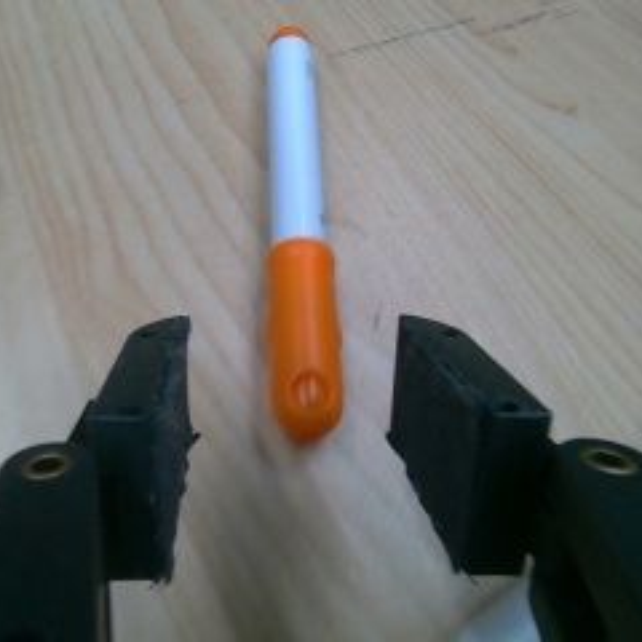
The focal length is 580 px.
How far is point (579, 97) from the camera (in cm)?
20.1
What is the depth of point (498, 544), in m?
0.07
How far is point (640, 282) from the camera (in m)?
0.16
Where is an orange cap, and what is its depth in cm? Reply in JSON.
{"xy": [306, 386], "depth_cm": 12.9}
